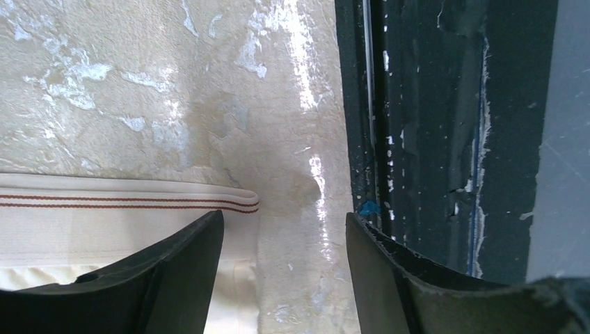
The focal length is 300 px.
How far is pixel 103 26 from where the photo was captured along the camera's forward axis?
0.12m

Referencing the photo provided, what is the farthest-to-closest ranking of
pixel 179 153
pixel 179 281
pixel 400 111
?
pixel 400 111 → pixel 179 153 → pixel 179 281

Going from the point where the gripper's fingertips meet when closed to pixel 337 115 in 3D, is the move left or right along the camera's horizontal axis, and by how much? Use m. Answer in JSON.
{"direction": "right", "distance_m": 0.028}

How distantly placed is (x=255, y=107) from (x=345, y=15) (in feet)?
0.21

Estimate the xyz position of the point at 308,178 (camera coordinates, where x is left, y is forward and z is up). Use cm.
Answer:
(-0.5, 16.7, -0.6)

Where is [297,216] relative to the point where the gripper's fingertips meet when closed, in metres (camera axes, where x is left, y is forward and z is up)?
(-0.006, 0.022, -0.003)

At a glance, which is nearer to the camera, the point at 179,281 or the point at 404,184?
the point at 179,281

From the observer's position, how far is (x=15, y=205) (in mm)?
130

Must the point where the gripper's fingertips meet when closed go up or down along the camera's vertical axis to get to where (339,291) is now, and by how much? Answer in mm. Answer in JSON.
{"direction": "down", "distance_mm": 54}

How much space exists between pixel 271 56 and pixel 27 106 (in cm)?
10.6

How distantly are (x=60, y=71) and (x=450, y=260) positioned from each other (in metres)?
0.24

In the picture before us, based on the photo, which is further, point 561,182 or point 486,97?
point 561,182

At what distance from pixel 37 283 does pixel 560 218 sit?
327 mm

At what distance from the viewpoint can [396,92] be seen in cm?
16.5

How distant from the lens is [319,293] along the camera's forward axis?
0.19 m

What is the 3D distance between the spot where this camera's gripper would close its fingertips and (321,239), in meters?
0.04

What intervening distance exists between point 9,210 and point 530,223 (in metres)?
0.30

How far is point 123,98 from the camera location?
13.2 centimetres

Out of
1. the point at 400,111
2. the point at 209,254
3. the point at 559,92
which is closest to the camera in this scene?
the point at 209,254

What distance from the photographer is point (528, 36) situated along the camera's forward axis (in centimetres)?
17.4

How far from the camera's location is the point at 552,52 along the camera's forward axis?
0.596 feet

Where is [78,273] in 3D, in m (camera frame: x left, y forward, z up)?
(0.106, 0.142, -0.050)

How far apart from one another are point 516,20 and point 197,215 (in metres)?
0.21

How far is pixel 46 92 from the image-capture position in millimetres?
124

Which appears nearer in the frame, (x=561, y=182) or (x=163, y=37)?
(x=163, y=37)

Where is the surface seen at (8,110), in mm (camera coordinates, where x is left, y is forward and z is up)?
(119, 122, 24)

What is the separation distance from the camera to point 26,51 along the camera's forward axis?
0.12 meters
